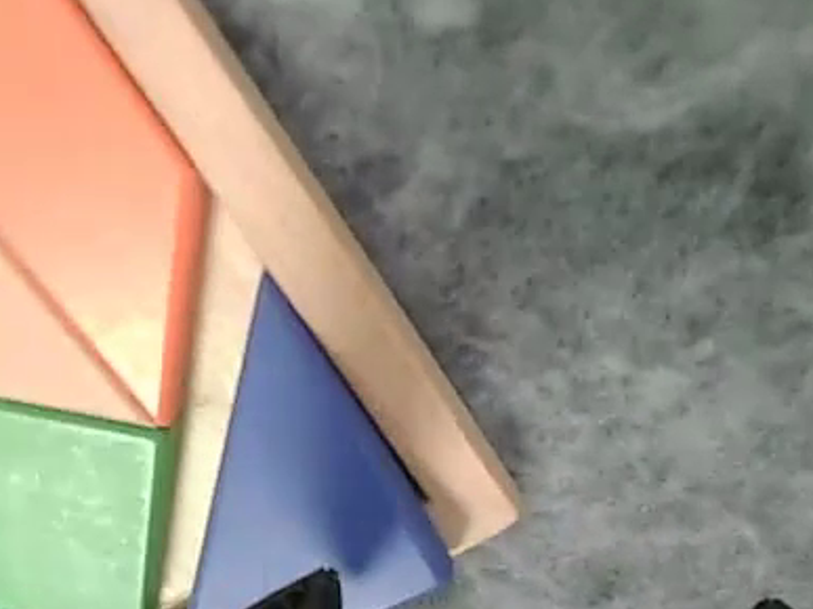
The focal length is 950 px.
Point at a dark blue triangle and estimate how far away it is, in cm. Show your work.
Position in the image: (303, 488)
Opposite edges: (221, 459), (426, 504)
Size in the image = √((426 − 221)² + (504 − 459)²) = 210 px
Physical size ≈ 3.0 cm
Distance from the camera = focal length × physical size / size in the image = 950 × 3.0 / 210 = 13.6 cm
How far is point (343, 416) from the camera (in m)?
0.13
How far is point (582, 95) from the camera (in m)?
0.12
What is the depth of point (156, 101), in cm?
11.5
